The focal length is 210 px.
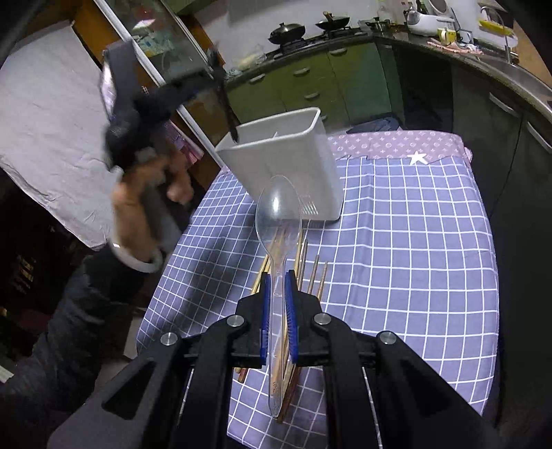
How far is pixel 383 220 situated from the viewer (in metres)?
0.275

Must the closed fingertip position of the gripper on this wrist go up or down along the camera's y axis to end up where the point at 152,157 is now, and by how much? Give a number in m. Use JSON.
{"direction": "up", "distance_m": 0.102}

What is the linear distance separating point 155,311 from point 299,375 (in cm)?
32.3

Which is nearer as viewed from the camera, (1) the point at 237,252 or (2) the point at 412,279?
(2) the point at 412,279

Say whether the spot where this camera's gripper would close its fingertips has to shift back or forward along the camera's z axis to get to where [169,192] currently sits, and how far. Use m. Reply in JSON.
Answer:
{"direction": "forward", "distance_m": 0.055}

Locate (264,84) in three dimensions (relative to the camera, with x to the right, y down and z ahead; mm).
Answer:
(-73, -1087, 1352)

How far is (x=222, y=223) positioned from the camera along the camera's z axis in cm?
43.1

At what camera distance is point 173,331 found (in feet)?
1.058

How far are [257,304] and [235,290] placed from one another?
238 mm

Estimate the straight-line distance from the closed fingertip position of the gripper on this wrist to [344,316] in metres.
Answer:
0.145

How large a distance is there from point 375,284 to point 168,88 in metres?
0.301

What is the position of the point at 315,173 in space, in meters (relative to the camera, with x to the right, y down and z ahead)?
(0.049, -0.063, 0.239)

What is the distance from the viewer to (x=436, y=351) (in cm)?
15.0

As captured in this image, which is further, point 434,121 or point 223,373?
point 434,121

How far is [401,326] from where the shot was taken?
0.189 meters

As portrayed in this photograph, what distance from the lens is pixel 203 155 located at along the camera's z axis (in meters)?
1.302

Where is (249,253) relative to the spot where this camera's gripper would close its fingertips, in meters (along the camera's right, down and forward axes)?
(-0.042, 0.005, 0.222)

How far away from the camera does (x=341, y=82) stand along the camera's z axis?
1279 millimetres

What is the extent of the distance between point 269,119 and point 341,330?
0.265 metres

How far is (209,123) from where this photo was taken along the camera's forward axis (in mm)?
1260

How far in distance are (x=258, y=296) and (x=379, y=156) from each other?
36.1 cm

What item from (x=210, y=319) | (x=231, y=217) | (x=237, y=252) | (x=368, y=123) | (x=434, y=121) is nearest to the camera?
(x=210, y=319)

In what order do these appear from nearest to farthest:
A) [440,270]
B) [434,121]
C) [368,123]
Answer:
[440,270], [434,121], [368,123]

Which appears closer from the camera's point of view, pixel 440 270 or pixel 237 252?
pixel 440 270

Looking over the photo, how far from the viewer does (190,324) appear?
315mm

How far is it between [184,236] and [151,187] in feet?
1.043

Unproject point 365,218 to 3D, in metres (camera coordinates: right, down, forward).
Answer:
(0.132, -0.014, 0.288)
